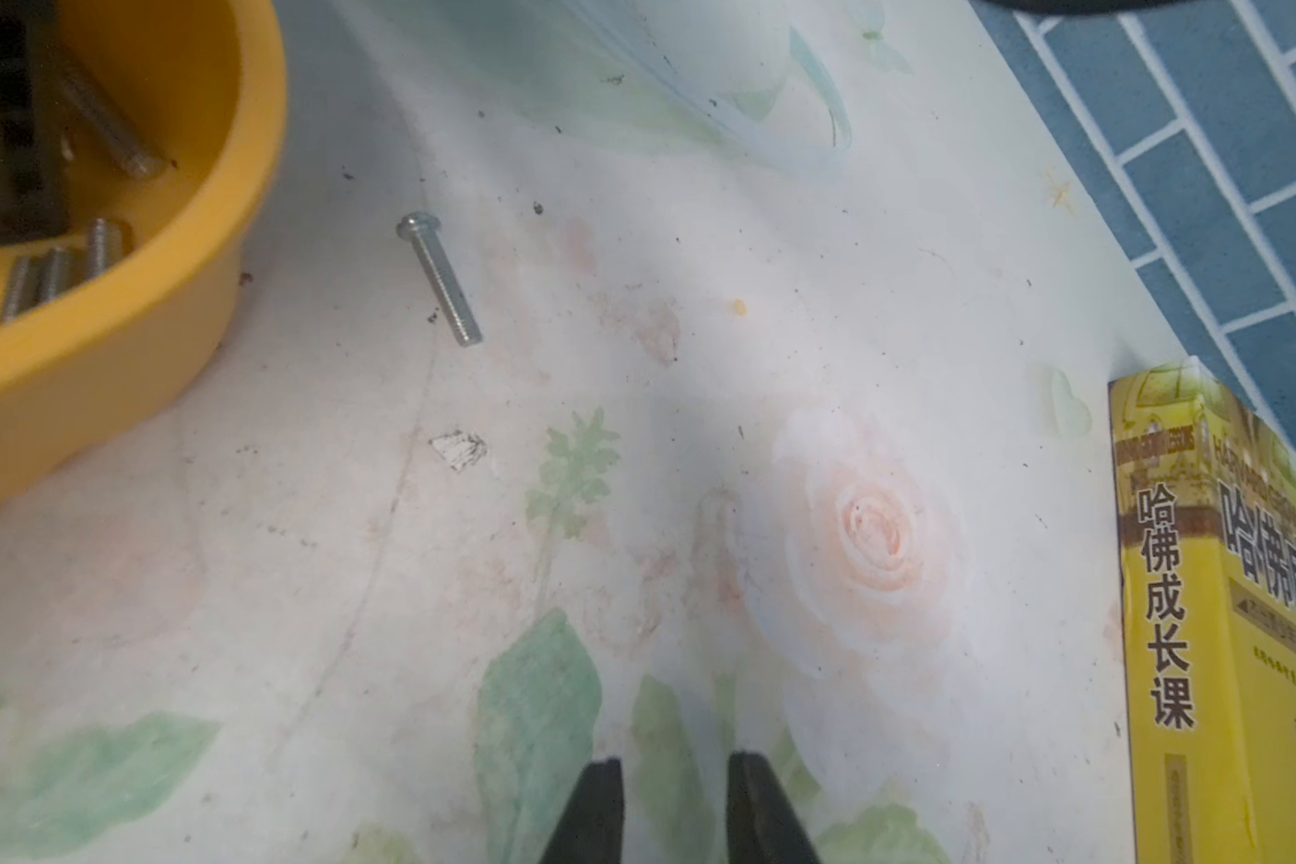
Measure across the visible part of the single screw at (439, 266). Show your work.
True span ≈ 3.8 cm
Edge pixels: (410, 213), (481, 341)
Span in pixels = √((481 − 410)² + (341 − 213)²) = 146 px
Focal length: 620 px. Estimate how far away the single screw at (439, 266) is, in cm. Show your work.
Distance from the camera = focal length × true span / span in pixels = 620 × 3.8 / 146 = 16.1 cm
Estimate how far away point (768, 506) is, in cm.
20.2
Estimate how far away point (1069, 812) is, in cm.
23.3
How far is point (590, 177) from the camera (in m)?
0.20
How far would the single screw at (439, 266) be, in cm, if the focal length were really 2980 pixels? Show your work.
Distance from the camera = focal length × true span / span in pixels = 2980 × 3.8 / 146 = 77.6 cm
